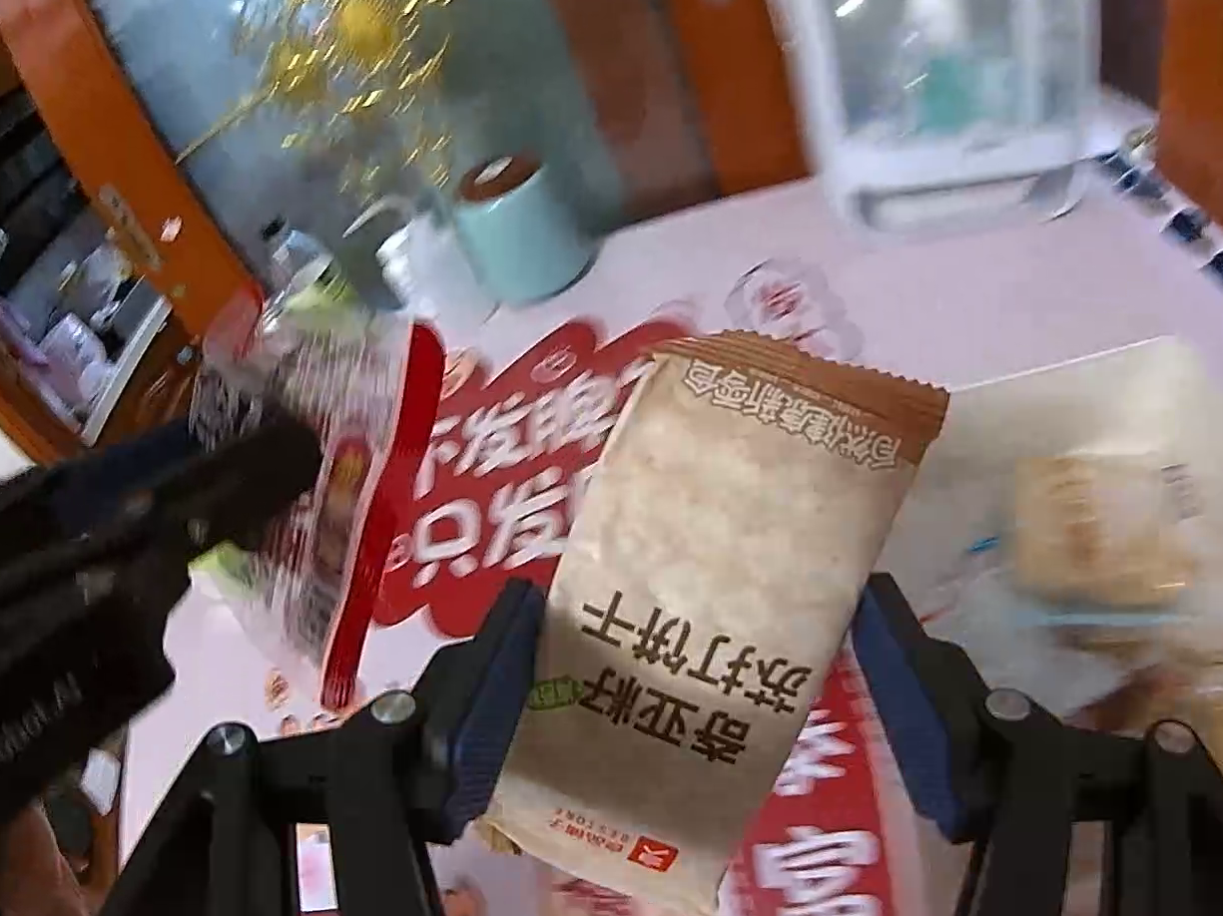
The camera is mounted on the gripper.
The real-world width of the beige cracker packet near (754, 475) is close to 5.6 cm.
From the lens, the beige cracker packet near (754, 475) is about 11.5 cm away.
